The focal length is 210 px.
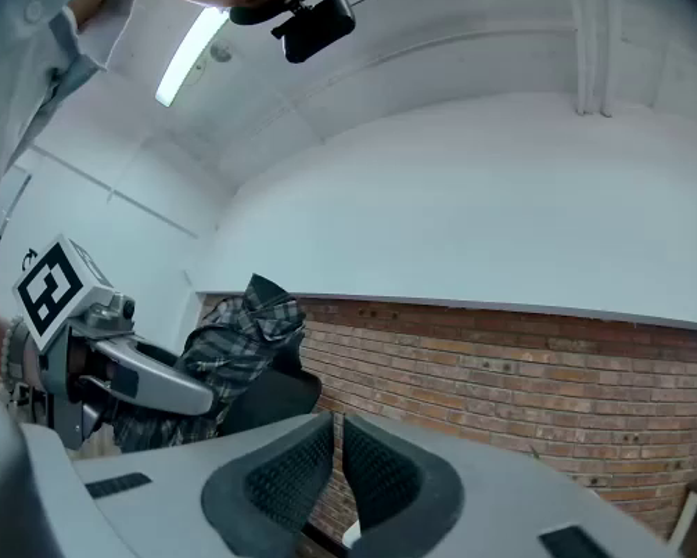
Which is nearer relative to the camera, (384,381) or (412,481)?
(412,481)

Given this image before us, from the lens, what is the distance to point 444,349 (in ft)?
2.84

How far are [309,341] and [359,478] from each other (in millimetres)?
1265

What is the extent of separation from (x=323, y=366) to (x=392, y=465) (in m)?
1.19

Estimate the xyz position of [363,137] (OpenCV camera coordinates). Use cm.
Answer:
(13.4, -116.0, 157.5)

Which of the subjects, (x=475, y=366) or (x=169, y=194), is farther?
(x=169, y=194)

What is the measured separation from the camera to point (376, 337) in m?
1.06

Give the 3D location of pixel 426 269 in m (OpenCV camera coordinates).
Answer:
(0.346, -0.047, 0.912)

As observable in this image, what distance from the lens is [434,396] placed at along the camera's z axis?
2.613ft

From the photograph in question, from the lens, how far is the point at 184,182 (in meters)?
2.17

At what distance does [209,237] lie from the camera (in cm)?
247.9

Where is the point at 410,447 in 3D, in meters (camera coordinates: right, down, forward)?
(0.024, 0.060, 0.059)

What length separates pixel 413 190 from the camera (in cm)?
110.8

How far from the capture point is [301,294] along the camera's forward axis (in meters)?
1.28

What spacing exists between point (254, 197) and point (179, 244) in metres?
1.10

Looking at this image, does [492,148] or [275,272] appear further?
[275,272]

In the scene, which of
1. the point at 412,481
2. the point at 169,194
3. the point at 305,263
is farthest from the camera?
the point at 169,194

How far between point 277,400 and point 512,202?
1412 millimetres

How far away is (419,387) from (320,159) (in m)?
1.91

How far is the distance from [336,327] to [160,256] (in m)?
2.29

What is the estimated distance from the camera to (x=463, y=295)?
789mm

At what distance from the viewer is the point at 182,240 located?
7.061 ft

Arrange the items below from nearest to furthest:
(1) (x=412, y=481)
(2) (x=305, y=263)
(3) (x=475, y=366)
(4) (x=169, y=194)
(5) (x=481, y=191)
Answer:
(1) (x=412, y=481)
(3) (x=475, y=366)
(5) (x=481, y=191)
(2) (x=305, y=263)
(4) (x=169, y=194)
